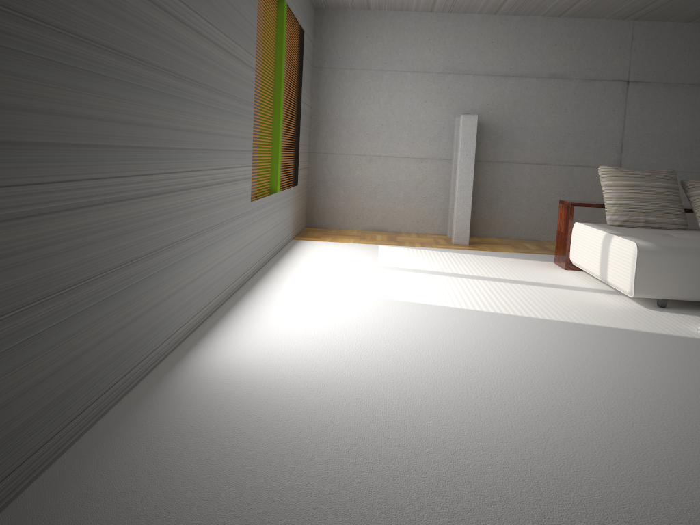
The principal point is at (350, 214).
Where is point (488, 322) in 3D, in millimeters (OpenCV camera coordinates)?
(949, 746, 4144)

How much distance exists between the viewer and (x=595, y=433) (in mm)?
2522

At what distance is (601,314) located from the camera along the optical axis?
15.0 feet

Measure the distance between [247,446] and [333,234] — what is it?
6021mm

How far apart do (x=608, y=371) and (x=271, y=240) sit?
3.57 metres

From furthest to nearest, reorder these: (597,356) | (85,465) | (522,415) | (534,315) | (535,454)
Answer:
(534,315) → (597,356) → (522,415) → (535,454) → (85,465)

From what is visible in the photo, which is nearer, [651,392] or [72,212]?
[72,212]

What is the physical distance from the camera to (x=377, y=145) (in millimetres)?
8739

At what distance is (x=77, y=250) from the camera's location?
84.8 inches

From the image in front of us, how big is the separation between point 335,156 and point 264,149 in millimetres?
3011

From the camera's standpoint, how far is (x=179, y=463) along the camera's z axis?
2.11 m

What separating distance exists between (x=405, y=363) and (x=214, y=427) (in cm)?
120

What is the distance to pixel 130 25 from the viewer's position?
248 cm

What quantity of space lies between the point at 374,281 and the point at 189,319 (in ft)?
6.97

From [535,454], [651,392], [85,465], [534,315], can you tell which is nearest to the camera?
[85,465]

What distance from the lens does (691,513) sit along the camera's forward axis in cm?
197

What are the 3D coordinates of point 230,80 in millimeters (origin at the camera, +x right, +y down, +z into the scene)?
(-815, -915, 4131)

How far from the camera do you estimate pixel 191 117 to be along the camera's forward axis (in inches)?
131

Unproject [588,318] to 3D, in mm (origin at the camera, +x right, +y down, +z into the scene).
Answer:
(1738, 762, 4397)

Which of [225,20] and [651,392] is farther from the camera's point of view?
[225,20]

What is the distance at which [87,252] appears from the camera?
222 cm

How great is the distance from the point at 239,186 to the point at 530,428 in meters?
2.81

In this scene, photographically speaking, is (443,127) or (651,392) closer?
(651,392)
